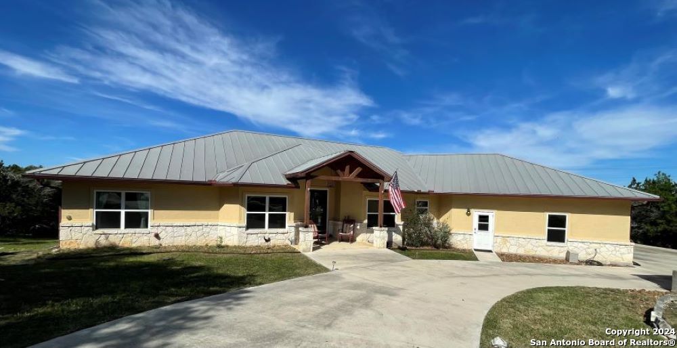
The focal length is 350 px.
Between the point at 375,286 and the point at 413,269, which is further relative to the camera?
the point at 413,269

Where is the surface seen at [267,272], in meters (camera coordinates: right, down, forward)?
(-2.06, 2.84, 10.24)

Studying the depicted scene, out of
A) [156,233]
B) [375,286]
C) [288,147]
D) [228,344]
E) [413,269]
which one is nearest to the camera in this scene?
[228,344]

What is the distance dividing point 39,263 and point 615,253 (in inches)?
875

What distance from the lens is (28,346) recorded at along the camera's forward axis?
4.86 m

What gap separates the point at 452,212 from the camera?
59.2 ft

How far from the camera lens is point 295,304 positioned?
7.30 m

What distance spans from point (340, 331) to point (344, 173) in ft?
32.1

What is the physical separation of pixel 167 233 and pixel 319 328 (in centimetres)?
1105

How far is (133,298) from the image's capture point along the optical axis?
23.8ft

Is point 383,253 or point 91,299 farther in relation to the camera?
point 383,253

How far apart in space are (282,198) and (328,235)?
3.32m

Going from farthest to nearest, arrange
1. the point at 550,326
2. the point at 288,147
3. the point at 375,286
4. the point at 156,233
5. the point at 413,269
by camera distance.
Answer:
1. the point at 288,147
2. the point at 156,233
3. the point at 413,269
4. the point at 375,286
5. the point at 550,326

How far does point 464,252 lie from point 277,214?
8.81 meters

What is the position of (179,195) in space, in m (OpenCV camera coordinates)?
(-6.75, 0.90, 15.02)

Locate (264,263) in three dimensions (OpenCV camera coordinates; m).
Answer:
(-2.40, 2.91, 11.51)

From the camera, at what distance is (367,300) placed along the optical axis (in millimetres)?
7848

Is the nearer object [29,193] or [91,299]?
[91,299]

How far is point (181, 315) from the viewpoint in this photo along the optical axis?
632 centimetres

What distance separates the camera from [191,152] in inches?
660

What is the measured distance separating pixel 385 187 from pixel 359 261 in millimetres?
5753

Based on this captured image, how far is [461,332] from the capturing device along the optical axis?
6.34m

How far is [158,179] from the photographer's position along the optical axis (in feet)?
46.3
